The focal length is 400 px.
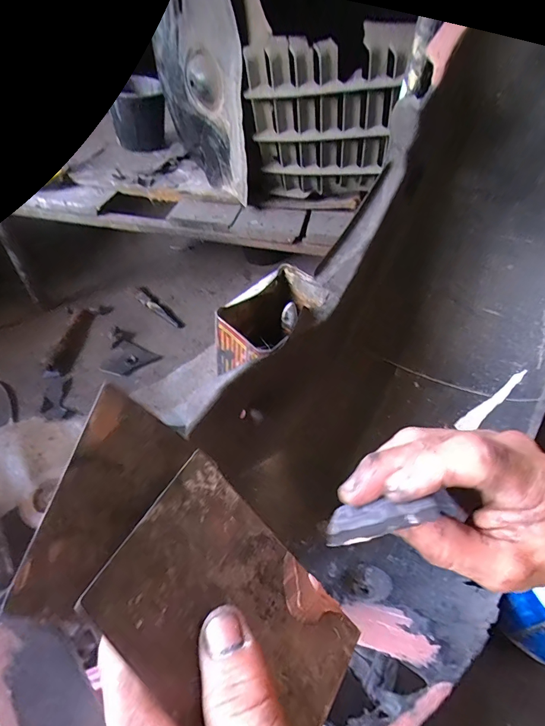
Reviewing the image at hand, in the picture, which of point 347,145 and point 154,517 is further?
point 347,145

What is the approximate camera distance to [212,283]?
911 millimetres

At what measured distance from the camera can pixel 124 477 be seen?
7.86 inches

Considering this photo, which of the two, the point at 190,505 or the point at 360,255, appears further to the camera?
the point at 360,255

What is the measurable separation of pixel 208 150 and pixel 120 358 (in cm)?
40.0

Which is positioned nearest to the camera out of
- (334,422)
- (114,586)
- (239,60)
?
(114,586)

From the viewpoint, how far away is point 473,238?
2.303 ft

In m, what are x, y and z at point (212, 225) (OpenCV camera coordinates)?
(-0.095, -0.219, 0.632)

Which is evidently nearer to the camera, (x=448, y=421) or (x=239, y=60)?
(x=239, y=60)

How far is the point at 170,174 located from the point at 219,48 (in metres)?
0.27

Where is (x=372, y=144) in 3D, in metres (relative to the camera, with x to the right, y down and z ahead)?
(0.137, -0.299, 0.545)

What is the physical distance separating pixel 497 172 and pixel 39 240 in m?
0.95

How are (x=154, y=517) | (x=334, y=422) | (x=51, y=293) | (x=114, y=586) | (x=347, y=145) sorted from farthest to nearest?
(x=51, y=293)
(x=334, y=422)
(x=347, y=145)
(x=154, y=517)
(x=114, y=586)

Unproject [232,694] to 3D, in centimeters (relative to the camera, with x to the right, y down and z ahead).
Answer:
(-1.3, 10.8, 13.0)

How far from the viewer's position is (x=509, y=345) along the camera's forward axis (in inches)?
26.81

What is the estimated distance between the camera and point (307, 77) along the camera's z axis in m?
0.50

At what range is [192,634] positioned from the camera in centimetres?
15.1

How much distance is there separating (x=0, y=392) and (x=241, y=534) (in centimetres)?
67.7

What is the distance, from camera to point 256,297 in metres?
0.57

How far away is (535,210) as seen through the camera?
2.018 feet

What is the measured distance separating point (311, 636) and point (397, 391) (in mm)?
561

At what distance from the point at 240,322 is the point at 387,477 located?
0.42 meters

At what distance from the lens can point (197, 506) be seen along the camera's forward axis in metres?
0.19
